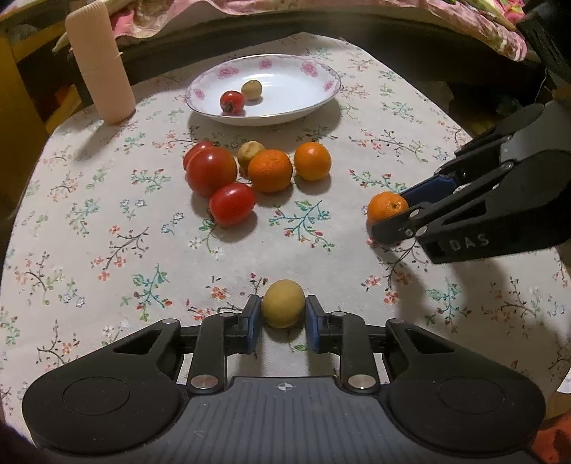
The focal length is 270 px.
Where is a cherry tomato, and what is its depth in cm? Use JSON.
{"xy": [231, 205], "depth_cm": 18.1}
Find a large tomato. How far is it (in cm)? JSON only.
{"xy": [211, 170], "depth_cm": 18.6}
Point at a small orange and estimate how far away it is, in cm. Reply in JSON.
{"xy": [385, 205], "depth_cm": 17.5}
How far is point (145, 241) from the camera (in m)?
0.192
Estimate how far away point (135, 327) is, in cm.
15.5
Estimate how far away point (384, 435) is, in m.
0.041
